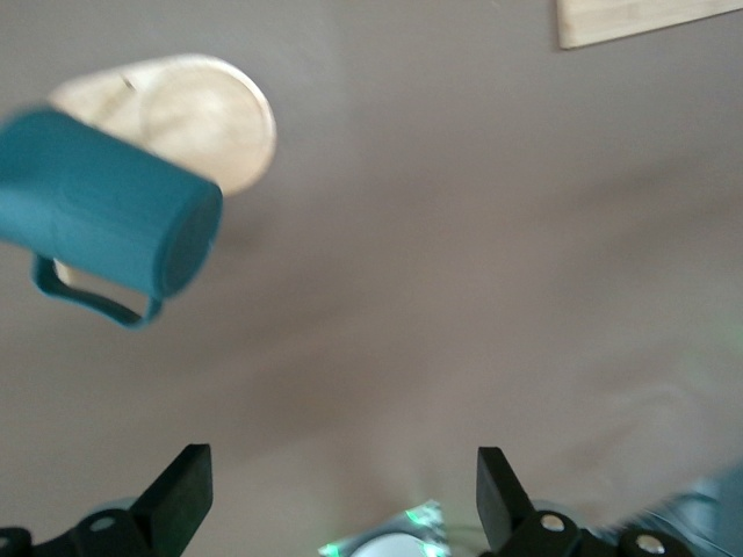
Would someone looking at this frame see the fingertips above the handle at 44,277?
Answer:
No.
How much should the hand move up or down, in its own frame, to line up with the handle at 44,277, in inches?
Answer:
You'd move 2.1 in up.
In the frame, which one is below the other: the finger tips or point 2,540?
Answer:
Point 2,540 appears below the finger tips in the frame.
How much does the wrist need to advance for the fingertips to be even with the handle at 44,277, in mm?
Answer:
134 mm or so.
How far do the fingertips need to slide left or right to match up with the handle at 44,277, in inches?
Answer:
For the handle at 44,277: 8.2 in left.
